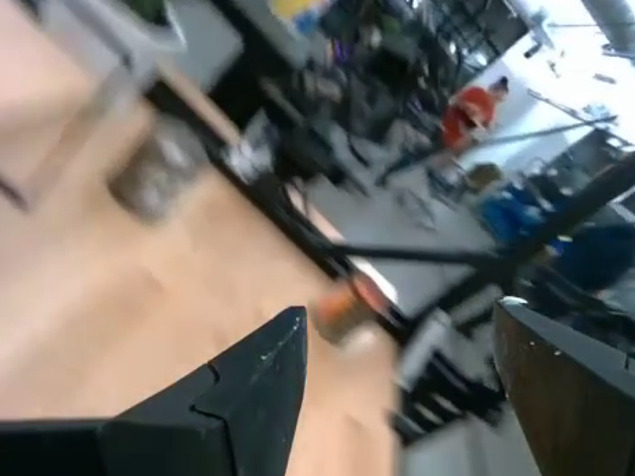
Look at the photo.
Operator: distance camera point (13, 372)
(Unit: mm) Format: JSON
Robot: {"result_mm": 330}
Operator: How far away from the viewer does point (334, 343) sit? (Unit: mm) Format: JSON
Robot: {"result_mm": 656}
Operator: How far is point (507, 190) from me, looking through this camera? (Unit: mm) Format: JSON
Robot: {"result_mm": 4773}
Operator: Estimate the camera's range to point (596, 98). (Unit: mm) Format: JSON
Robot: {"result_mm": 4295}
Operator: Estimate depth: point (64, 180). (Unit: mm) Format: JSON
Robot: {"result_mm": 478}
